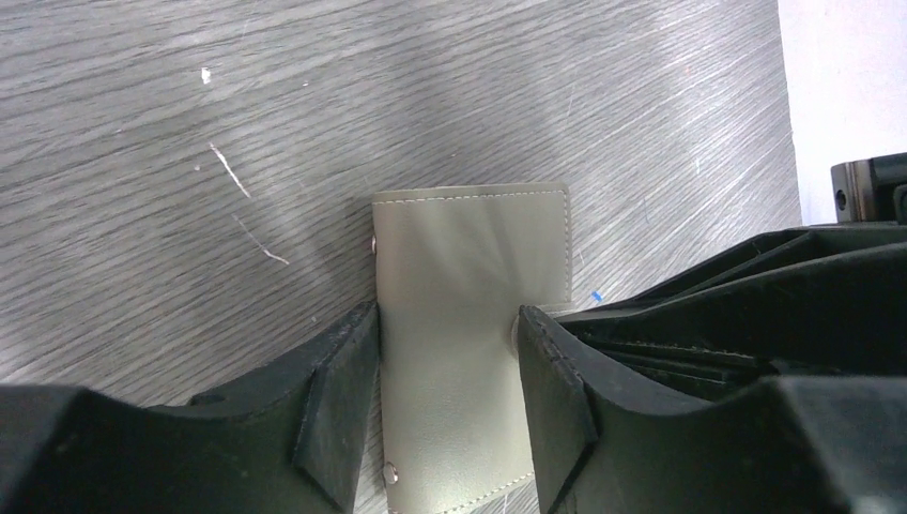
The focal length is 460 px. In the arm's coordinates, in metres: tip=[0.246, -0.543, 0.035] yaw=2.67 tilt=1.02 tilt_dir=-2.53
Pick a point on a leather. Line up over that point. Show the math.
Leather: pixel (474, 241)
Where the gripper would land: (445, 315)
Error right in the picture ≈ 0.005 m
Error up in the picture ≈ 0.024 m
Picture right, in the arm's axes = (cos(yaw), sin(yaw)) = (cos(2.67), sin(2.67)) = (-0.891, 0.454)
Picture up, in the arm's axes = (-sin(yaw), cos(yaw)) = (-0.454, -0.891)
Move = error right × picture right + error up × picture up = 0.005 × (-0.891, 0.454) + 0.024 × (-0.454, -0.891) = (-0.015, -0.019) m
Goal = tip + move = (0.246, -0.543) + (-0.015, -0.019) = (0.231, -0.562) m
Length of the move = √((-0.015)² + (-0.019)²) = 0.024 m
Lined up to begin with (within 0.02 m)? 0.024 ≥ 0.02, so no
